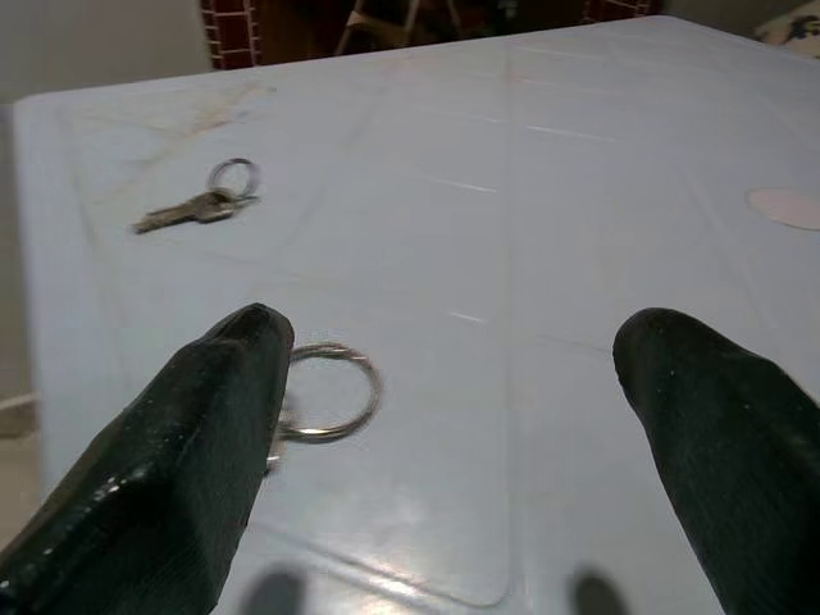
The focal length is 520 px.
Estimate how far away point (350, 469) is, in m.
0.158
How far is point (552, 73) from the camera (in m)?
0.465
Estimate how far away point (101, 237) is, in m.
0.250
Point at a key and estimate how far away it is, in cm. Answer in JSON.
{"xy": [218, 204], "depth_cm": 27.0}
